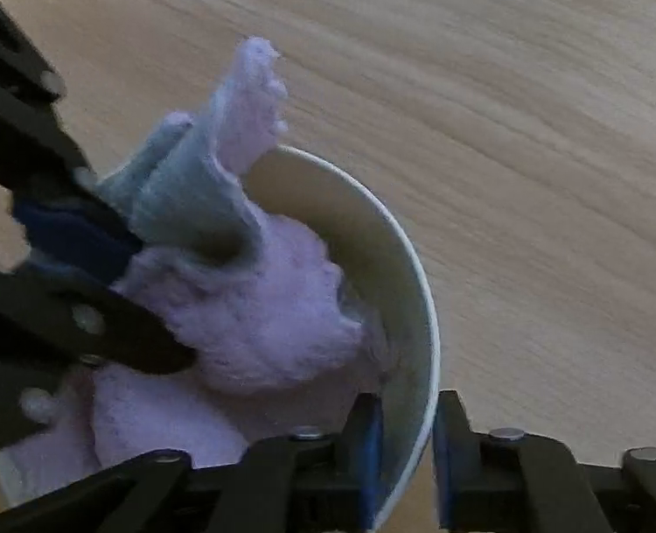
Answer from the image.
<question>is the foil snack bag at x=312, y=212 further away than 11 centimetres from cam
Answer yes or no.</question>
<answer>no foil snack bag in this image</answer>
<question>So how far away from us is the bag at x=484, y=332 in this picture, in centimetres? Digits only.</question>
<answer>no bag in this image</answer>
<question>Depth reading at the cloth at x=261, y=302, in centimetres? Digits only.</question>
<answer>15.3</answer>
